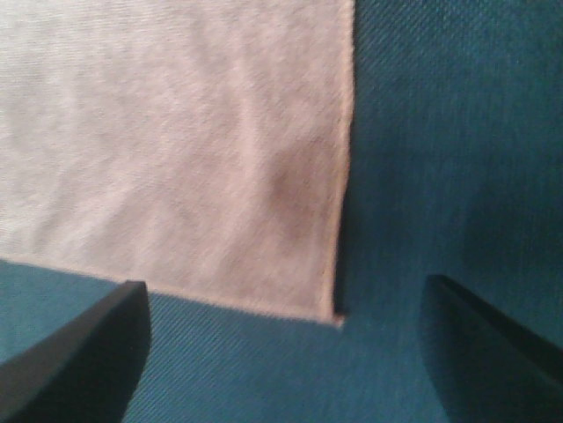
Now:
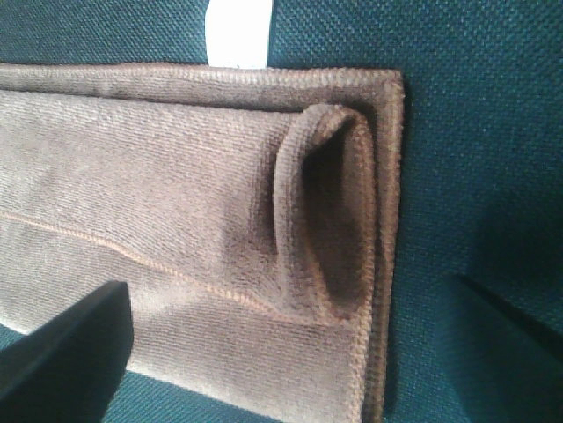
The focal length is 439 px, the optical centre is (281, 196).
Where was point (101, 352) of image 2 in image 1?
on the gripper
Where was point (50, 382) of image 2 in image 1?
on the gripper
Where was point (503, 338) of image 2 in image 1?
on the gripper
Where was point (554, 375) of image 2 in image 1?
on the gripper
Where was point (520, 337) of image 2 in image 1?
on the gripper
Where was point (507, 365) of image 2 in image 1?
on the gripper
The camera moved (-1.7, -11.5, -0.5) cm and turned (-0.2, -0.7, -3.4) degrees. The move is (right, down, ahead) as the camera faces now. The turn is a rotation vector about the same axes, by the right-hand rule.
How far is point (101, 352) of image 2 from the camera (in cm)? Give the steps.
Match in image 1: it moves with the camera, so can't triangulate
Estimated depth ≈ 10.1 cm
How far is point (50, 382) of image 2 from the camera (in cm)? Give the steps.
Match in image 1: it moves with the camera, so can't triangulate
Estimated depth ≈ 8.0 cm
